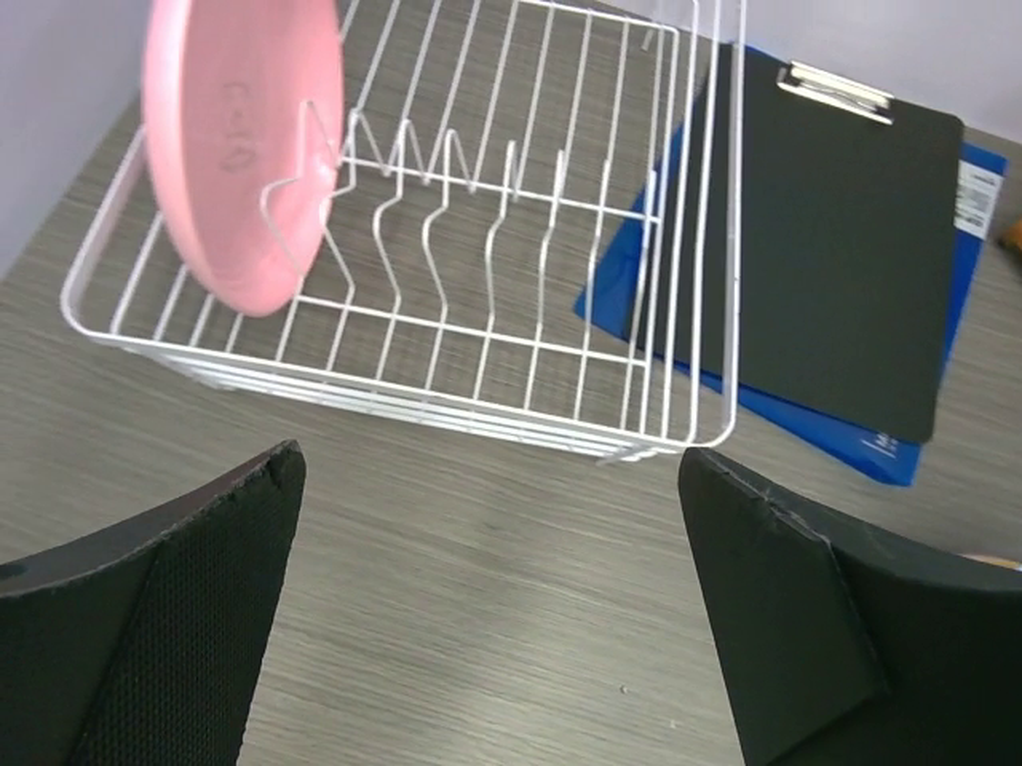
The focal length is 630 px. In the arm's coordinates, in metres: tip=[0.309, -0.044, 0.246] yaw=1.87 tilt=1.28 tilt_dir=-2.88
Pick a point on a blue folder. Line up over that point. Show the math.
Blue folder: at (888, 461)
Where the gripper would land: (453, 573)
Error right in the picture ≈ 0.276 m
Error up in the picture ≈ 0.069 m
Picture right, in the arm's axes = (cos(yaw), sin(yaw)) = (cos(1.87), sin(1.87)) = (-0.295, 0.956)
Picture up, in the arm's axes = (-sin(yaw), cos(yaw)) = (-0.956, -0.295)
Move = error right × picture right + error up × picture up = 0.276 × (-0.295, 0.956) + 0.069 × (-0.956, -0.295) = (-0.147, 0.244) m
Target = tip + move = (0.309, -0.044) + (-0.147, 0.244) = (0.162, 0.200) m
Length of the move = √((-0.147)² + 0.244²) = 0.285 m
Lined up before moving (within 0.02 m)? 0.285 ≥ 0.02, so no
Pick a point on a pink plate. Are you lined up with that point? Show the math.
Pink plate: at (232, 67)
Where the gripper would land: (453, 573)
Error right in the picture ≈ -0.117 m
Error up in the picture ≈ 0.211 m
Picture right, in the arm's axes = (cos(yaw), sin(yaw)) = (cos(1.87), sin(1.87)) = (-0.295, 0.956)
Picture up, in the arm's axes = (-sin(yaw), cos(yaw)) = (-0.956, -0.295)
Move = error right × picture right + error up × picture up = -0.117 × (-0.295, 0.956) + 0.211 × (-0.956, -0.295) = (-0.167, -0.174) m
Target = tip + move = (0.309, -0.044) + (-0.167, -0.174) = (0.142, -0.218) m
Length of the move = √((-0.167)² + (-0.174)²) = 0.241 m
Lined up (within 0.02 m)? 0.241 ≥ 0.02, so no
